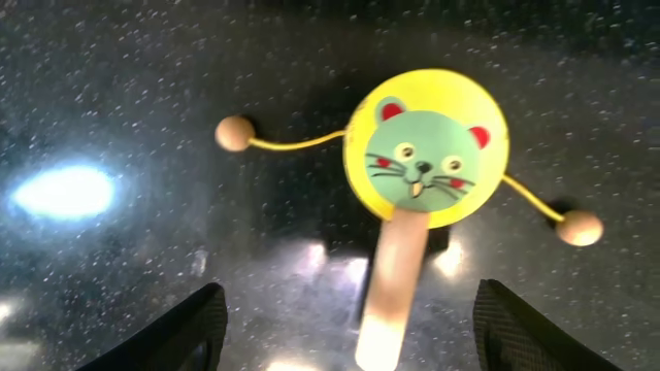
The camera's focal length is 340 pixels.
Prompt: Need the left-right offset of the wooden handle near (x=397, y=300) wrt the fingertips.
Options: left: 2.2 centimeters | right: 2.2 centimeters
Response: right: 2.2 centimeters

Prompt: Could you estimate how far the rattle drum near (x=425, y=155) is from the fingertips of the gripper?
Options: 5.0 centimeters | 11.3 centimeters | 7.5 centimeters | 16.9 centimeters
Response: 5.0 centimeters

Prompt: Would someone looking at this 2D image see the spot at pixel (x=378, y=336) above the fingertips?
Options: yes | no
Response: no

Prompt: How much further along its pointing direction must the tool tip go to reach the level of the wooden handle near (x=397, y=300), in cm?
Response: 0.7 centimeters

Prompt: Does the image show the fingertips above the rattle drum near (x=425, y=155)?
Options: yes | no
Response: no

